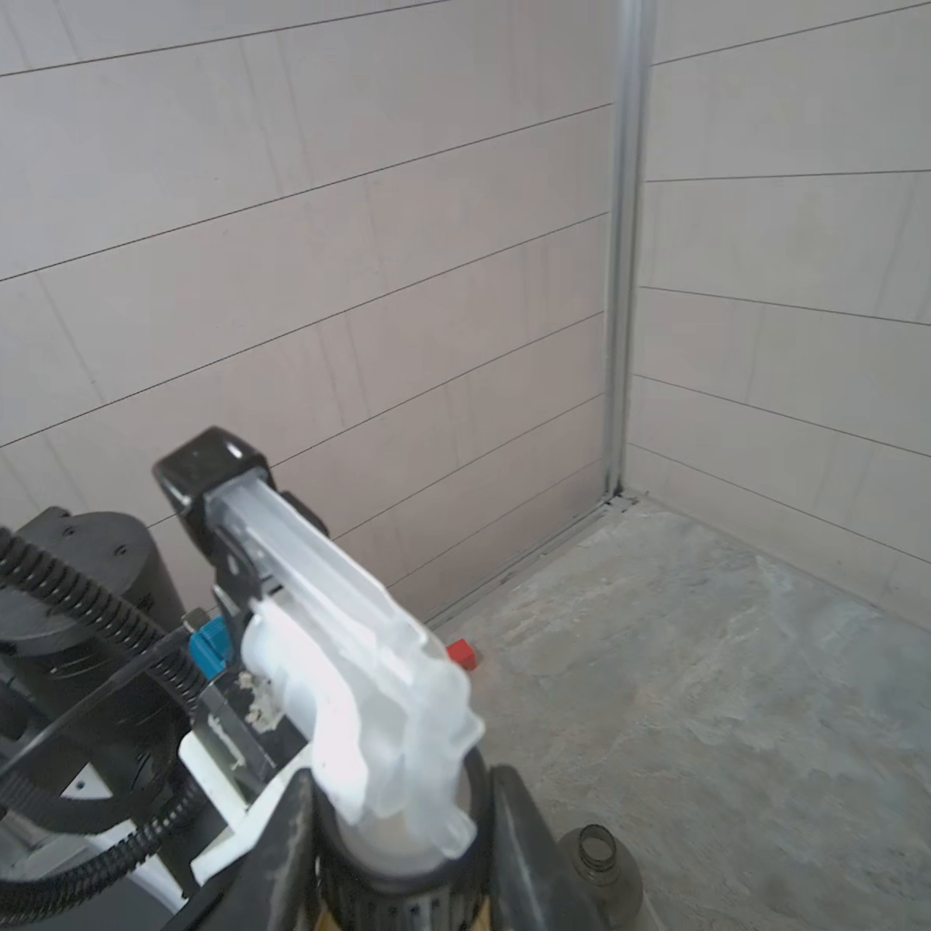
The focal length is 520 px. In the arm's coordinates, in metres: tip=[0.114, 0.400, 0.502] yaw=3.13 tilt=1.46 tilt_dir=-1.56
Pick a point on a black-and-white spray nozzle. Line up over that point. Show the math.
Black-and-white spray nozzle: at (348, 660)
Where the gripper would land: (404, 792)
Offset right in the image: about -0.002 m
Offset up in the image: about 0.003 m
Image right, in the arm's axes = (cos(yaw), sin(yaw)) = (cos(3.13), sin(3.13)) = (-1.000, 0.012)
Image up, in the arm's axes = (-sin(yaw), cos(yaw)) = (-0.012, -1.000)
Move = offset right * image right + offset up * image up = -0.002 * (-1.000, 0.012) + 0.003 * (-0.012, -1.000) = (0.002, -0.003) m
Goal = tip + move = (0.114, 0.400) + (0.002, -0.003) = (0.116, 0.397) m
Length of the move = sqrt(0.002^2 + (-0.003)^2) = 0.004 m
Lined up before the move (within 0.02 m)? 0.004 < 0.02, so yes
